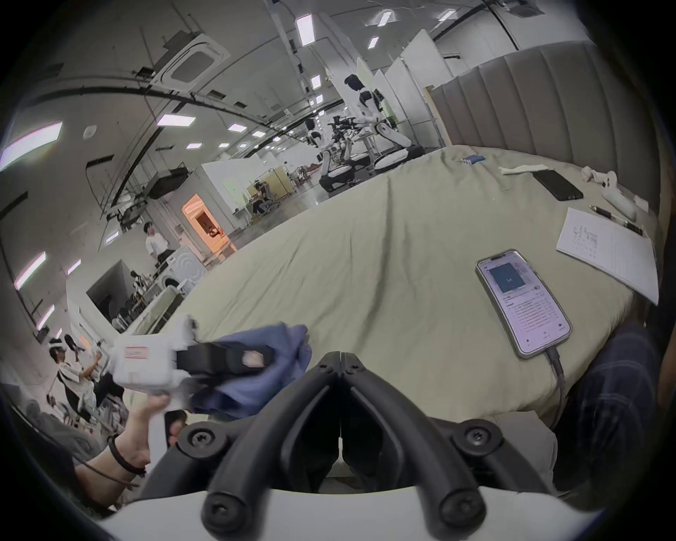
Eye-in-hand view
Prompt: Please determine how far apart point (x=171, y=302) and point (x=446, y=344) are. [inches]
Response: 97.4 inches

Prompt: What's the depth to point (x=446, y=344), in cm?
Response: 19.0 centimetres

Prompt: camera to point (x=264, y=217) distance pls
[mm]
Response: 6527 millimetres

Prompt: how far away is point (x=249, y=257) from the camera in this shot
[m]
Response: 0.942 metres

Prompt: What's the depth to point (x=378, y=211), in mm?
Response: 571 millimetres

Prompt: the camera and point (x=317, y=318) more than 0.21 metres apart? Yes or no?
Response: Yes

